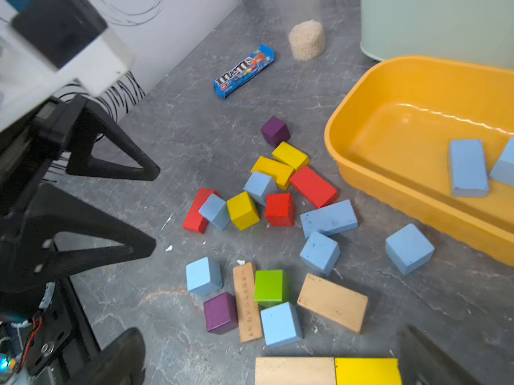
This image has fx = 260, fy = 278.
**Interpolating halfway from the yellow brick at pixel column 368, row 380 toward the blue cube at pixel column 279, row 323, is the new point to the left or right of where you started?**
left

**Rotate this picture by 180°. Which side is the blue cube at pixel column 279, row 323 on relative to the yellow brick at pixel column 368, row 380, right or left?**
right

